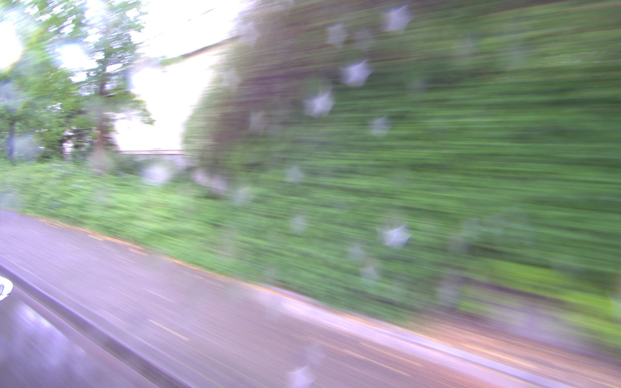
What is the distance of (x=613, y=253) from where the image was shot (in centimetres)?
266

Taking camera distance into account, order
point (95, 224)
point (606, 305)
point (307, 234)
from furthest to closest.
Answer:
1. point (95, 224)
2. point (307, 234)
3. point (606, 305)

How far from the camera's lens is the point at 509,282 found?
322 centimetres

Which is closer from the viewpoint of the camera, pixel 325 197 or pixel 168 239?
pixel 325 197

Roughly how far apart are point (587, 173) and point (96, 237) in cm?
788

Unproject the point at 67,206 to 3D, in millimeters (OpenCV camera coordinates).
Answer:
(-6027, 95, 7878)

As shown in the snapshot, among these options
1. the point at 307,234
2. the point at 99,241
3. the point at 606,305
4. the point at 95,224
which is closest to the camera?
the point at 606,305

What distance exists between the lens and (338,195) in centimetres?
381

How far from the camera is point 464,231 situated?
318 centimetres

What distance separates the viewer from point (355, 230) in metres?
3.66

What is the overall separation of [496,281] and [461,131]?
59.5 inches

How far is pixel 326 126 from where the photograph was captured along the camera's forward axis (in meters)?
3.87

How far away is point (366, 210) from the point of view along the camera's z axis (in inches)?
143

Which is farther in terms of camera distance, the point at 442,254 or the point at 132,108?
the point at 132,108

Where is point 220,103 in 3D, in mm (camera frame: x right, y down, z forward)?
(-1204, -1255, 4183)

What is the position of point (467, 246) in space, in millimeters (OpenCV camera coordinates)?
(1720, 470, 3525)

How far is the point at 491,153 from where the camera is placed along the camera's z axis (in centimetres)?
293

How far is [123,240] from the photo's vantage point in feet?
20.4

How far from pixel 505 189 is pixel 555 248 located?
0.73 meters

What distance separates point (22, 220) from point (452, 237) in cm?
961

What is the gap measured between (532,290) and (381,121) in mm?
2295

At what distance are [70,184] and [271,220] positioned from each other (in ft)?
23.5

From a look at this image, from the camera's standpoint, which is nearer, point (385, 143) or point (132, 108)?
point (385, 143)
